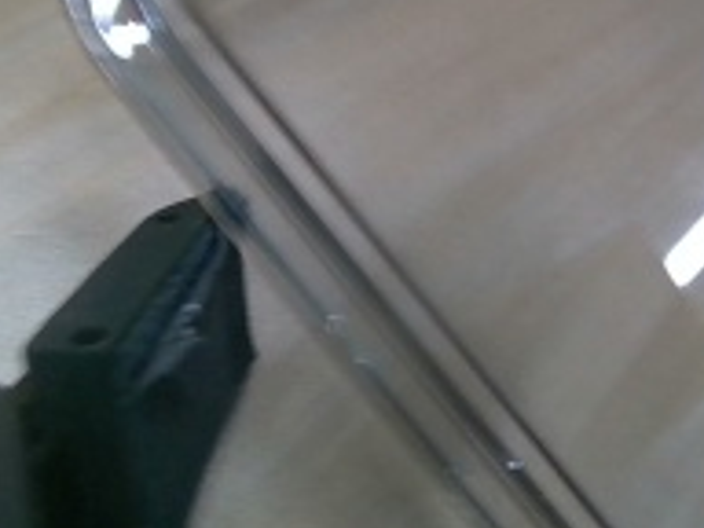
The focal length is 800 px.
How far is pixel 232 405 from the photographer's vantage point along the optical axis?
0.341 ft

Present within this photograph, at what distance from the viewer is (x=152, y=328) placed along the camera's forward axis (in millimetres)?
70

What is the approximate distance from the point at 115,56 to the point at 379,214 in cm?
4.6

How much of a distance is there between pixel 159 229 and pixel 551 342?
0.224 feet

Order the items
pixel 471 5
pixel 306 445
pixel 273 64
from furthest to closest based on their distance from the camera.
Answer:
1. pixel 471 5
2. pixel 273 64
3. pixel 306 445

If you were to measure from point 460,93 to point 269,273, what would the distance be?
0.166ft

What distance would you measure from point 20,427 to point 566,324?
0.288ft

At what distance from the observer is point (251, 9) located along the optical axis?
0.131 m

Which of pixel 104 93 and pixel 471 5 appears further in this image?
pixel 471 5

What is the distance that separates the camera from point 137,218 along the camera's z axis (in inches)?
4.42

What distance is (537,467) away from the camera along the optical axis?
11.8 cm

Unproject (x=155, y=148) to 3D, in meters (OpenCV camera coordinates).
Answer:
(-0.028, -0.017, 0.117)

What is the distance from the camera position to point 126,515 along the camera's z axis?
0.068 metres

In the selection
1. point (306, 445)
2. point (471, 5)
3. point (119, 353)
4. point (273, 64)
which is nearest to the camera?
point (119, 353)

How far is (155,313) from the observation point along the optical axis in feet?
0.232

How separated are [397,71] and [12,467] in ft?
0.315

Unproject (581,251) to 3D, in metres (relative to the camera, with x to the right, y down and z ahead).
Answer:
(0.040, -0.002, 0.135)

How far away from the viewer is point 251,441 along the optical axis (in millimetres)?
106

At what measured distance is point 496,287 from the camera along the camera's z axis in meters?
0.127

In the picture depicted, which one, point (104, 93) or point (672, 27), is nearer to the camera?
point (104, 93)

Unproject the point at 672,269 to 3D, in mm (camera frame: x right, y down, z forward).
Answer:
(59, 1, 141)

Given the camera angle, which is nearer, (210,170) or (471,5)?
(210,170)

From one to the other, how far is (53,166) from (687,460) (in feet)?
0.347
